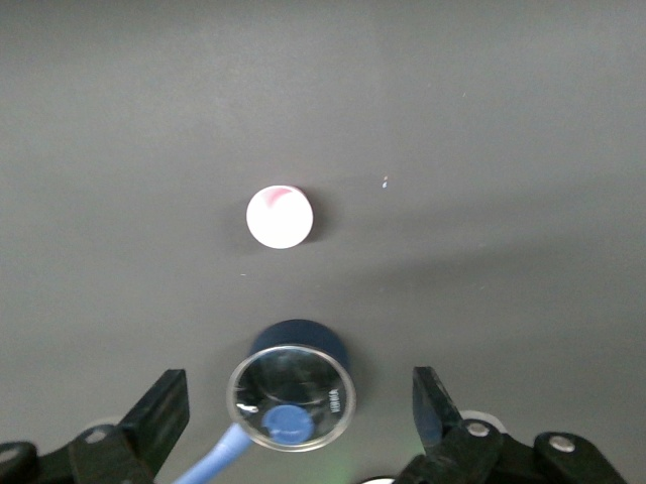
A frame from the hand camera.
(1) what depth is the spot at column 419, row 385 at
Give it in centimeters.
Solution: 14.1 centimeters, roughly.
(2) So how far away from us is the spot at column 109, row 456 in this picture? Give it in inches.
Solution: It's 3.7 inches away.
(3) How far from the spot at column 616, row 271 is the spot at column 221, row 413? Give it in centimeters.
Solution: About 64.3 centimeters apart.
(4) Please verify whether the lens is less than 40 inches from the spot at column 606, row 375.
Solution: yes
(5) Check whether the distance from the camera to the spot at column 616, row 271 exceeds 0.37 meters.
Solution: yes
